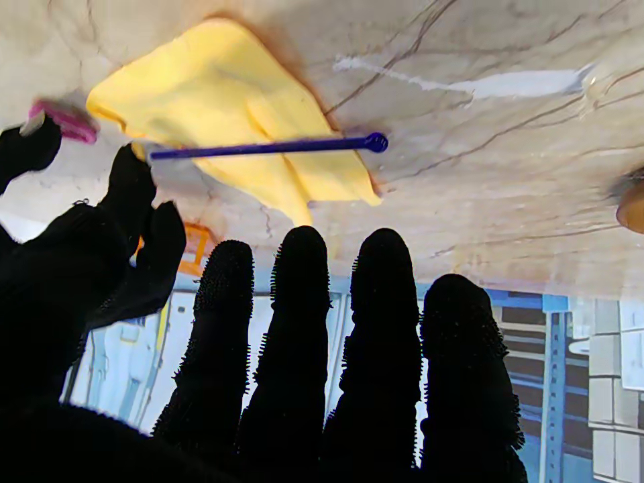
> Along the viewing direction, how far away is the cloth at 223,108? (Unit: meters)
Looks like 0.186 m.
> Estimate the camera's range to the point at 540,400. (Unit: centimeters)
41.7 cm, roughly.
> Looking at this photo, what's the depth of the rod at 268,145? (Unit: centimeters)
21.3 cm from the camera.
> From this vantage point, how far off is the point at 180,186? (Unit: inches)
It's 12.8 in away.
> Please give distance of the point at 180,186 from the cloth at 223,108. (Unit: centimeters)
Close to 16.1 cm.
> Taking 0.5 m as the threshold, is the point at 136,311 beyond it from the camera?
no
